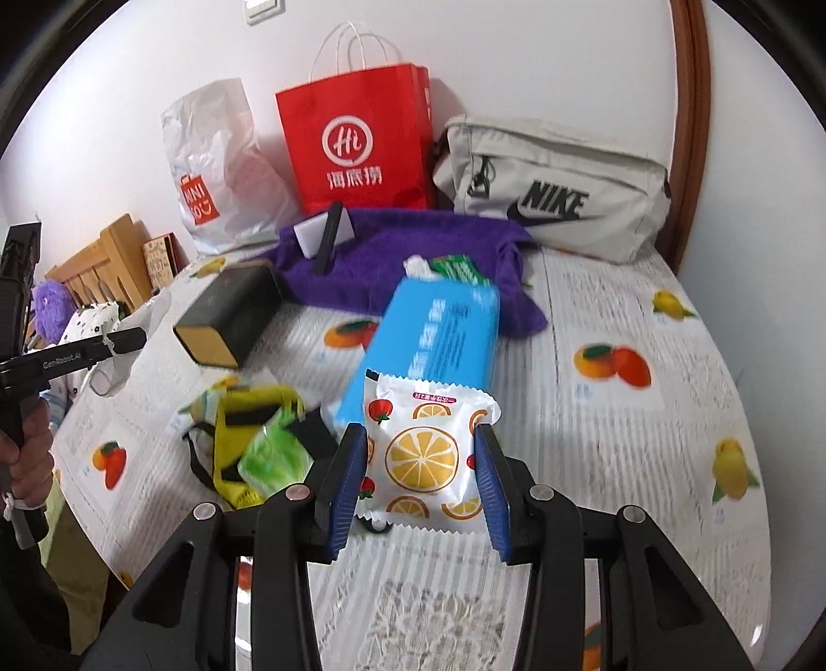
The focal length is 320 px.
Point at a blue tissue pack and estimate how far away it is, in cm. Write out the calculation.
Location: (439, 341)
Edge pixels: (368, 346), (492, 366)
Apparent size = √((492 - 368)² + (366 - 346)²) = 126 px
Actual size ≈ 8.7 cm
Depth = focal length · actual size / apparent size = 320 · 8.7 / 126 = 22.1 cm
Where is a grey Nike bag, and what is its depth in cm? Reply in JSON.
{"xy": [558, 191], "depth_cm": 36.2}
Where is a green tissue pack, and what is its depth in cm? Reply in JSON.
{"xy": [271, 454], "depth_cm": 17.3}
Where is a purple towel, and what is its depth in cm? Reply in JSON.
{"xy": [387, 245], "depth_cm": 45.0}
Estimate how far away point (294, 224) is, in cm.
46.5
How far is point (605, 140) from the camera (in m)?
0.330
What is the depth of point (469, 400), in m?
0.127
